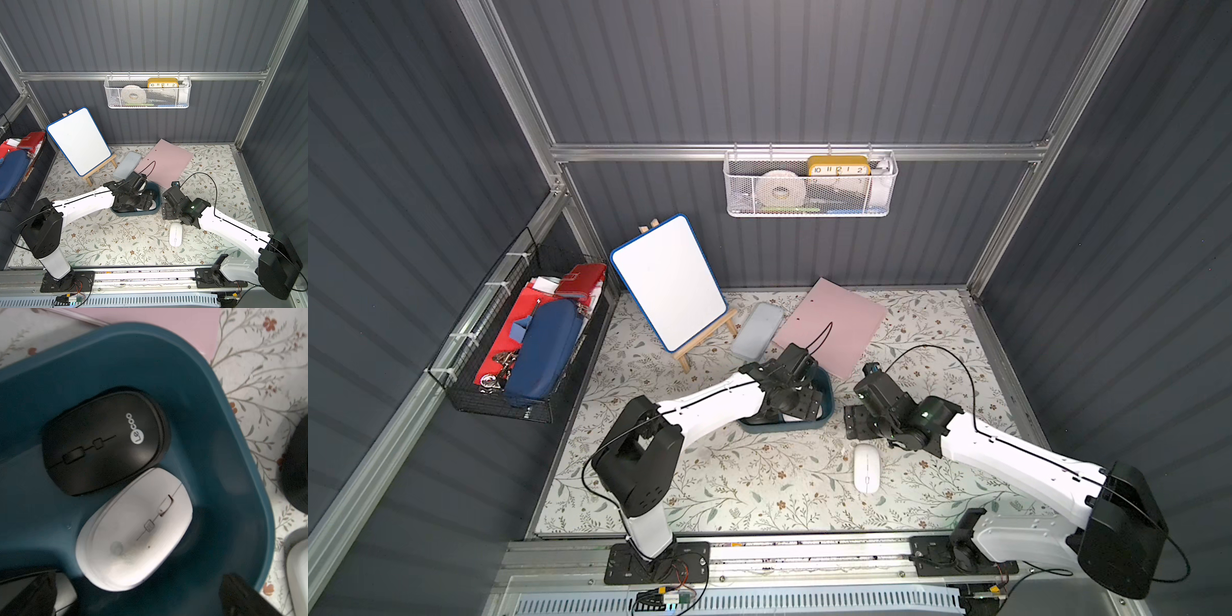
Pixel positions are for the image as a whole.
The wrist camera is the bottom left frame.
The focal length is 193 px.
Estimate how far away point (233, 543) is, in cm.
12.6
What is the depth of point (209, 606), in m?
0.108
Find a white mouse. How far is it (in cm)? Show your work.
Position in the image: (134, 531)
Endpoints: (88, 578), (182, 484)
Span in pixels = sqrt((182 - 88)^2 + (578 - 484)^2) = 133 px
Actual span ≈ 9.2 cm
Depth = focal length * actual span / span in pixels = 193 * 9.2 / 133 = 13.4 cm
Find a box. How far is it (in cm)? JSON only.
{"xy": [247, 480], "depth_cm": 11.2}
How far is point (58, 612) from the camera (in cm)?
13.3
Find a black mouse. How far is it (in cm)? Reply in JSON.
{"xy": [104, 443], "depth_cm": 13.2}
